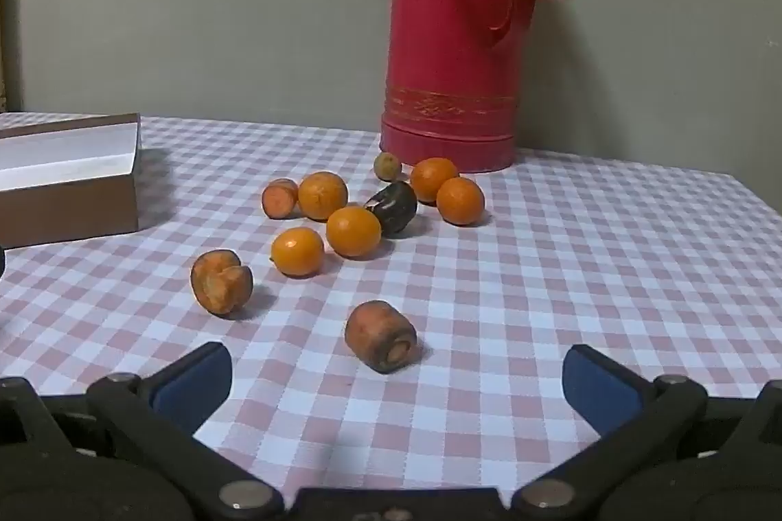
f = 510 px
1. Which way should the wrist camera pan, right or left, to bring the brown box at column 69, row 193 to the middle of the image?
Left
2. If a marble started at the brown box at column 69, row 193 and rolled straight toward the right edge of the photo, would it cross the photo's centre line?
Yes
